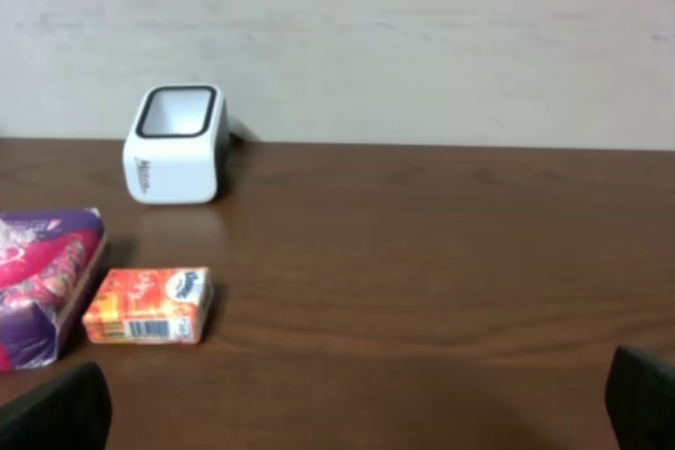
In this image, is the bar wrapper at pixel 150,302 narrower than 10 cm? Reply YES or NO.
YES.
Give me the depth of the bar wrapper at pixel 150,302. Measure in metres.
0.315 m.
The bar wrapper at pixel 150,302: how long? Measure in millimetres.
73 mm.
